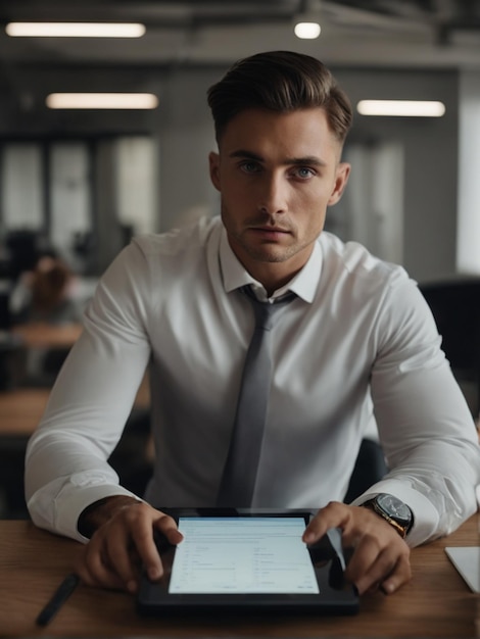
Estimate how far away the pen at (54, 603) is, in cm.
88.5
